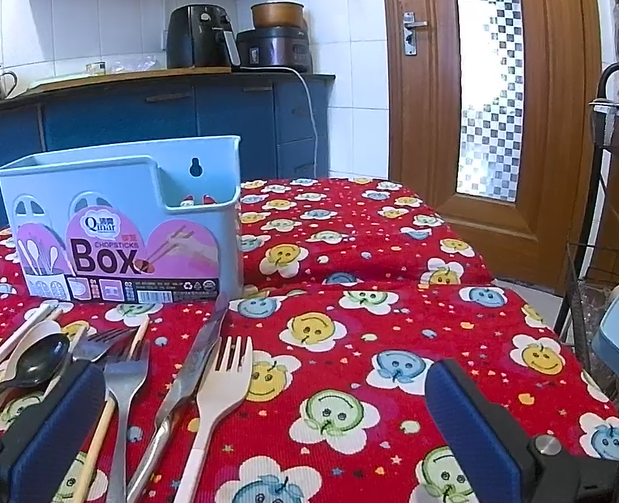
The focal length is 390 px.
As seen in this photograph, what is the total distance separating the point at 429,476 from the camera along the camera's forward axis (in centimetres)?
13.1

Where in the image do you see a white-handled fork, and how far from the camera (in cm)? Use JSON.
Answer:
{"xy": [212, 395], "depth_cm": 17.4}

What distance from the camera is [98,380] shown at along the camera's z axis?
0.09 metres

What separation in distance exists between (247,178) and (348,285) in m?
1.07

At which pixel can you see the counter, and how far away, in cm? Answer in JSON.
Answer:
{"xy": [389, 382], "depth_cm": 18.6}

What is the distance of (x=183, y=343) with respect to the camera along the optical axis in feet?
0.71

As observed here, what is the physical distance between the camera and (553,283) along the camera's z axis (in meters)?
1.37

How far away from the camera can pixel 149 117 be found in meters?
0.91

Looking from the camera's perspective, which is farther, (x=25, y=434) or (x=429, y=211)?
(x=429, y=211)

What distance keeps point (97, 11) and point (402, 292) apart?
1.50 metres

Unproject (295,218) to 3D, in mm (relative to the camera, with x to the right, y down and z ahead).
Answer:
(-14, -35, 413)

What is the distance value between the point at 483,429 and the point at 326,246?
271 millimetres

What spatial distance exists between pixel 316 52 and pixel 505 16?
0.84 metres

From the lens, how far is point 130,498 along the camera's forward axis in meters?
0.12

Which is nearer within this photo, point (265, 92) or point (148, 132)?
point (148, 132)

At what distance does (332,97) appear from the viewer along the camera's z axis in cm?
162.9

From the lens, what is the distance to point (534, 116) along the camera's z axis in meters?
1.21

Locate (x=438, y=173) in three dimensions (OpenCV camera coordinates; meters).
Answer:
(0.525, -0.310, 1.490)

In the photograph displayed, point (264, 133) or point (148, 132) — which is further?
point (264, 133)
